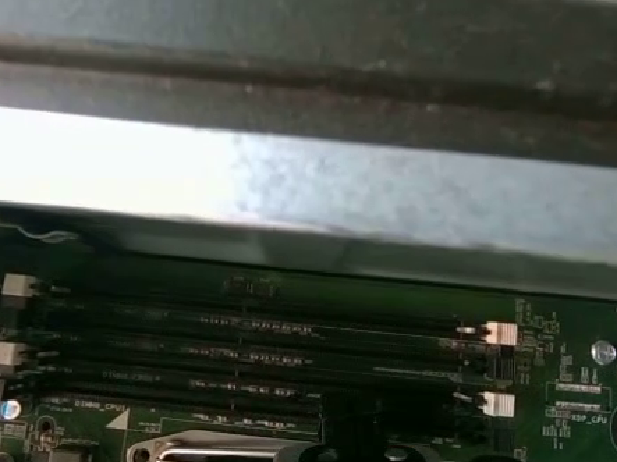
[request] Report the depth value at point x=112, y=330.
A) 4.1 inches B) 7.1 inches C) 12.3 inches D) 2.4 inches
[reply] B
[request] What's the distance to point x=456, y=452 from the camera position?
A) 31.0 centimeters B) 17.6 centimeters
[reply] B
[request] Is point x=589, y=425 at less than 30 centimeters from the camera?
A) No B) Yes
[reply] B
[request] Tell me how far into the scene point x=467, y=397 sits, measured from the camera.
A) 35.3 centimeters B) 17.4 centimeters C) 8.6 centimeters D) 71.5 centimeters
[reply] B
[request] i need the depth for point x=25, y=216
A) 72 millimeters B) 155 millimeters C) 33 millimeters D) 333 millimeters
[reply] B
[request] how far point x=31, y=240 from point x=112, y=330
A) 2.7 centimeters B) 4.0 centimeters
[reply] B
